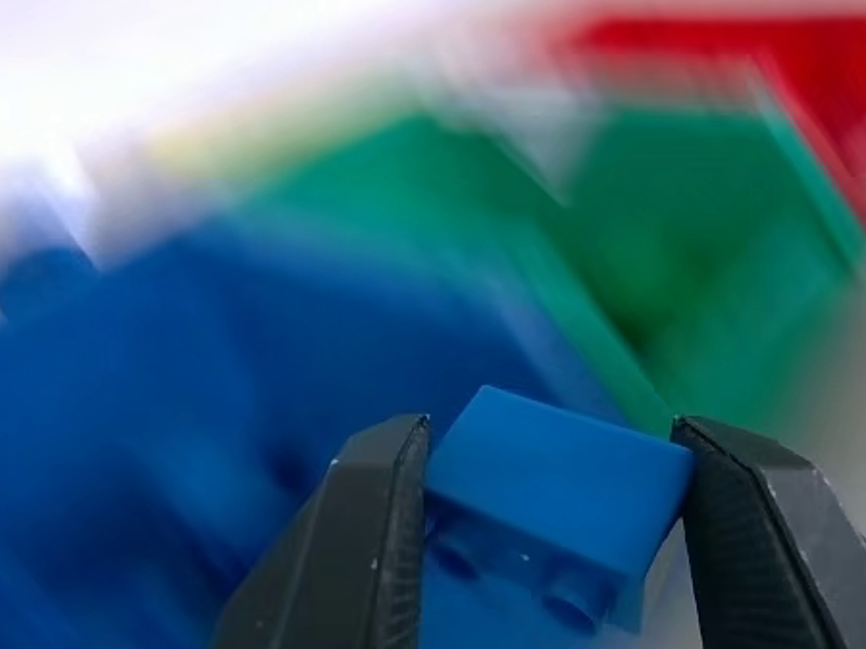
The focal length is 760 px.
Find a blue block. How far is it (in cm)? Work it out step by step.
Position in the image: (553, 499)
Edges: (520, 583), (577, 415)
Size in pixels = sqrt((577 - 520)**2 + (583 - 415)**2) = 177 px
Real size ~ 2.3 cm
Distance = focal length * real size / size in pixels = 760 * 2.3 / 177 = 9.9 cm
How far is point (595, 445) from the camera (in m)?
0.097
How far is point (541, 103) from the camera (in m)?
0.273
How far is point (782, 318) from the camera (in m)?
0.208
